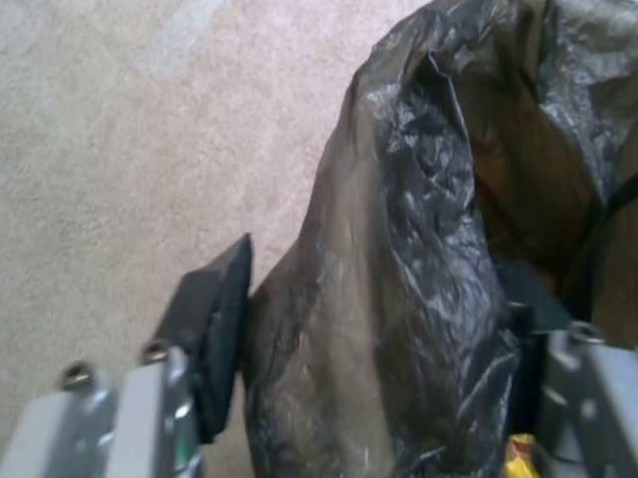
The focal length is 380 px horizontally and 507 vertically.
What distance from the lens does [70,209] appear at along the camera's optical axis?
0.357 meters

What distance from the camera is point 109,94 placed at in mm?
393

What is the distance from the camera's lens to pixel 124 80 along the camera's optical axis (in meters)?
0.402

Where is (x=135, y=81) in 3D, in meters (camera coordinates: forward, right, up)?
(0.406, -0.199, 0.129)

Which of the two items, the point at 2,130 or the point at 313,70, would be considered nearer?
the point at 2,130

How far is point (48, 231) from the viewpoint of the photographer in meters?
0.348

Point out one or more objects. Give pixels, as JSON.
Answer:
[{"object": "dark brown-black translucent bag", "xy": [421, 220]}]

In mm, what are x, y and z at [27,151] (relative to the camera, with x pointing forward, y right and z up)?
(356, -281, 63)

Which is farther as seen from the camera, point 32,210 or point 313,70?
point 313,70

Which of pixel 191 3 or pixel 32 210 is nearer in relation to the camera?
pixel 32 210

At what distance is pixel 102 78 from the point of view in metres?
0.396

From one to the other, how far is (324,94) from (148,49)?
20.9 cm

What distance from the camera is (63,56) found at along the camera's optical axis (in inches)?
15.39

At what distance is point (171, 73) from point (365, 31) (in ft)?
0.837

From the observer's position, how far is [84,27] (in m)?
0.407

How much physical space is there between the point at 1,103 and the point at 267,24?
295 millimetres

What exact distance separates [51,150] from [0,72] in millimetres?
81

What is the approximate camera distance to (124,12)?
1.394 feet
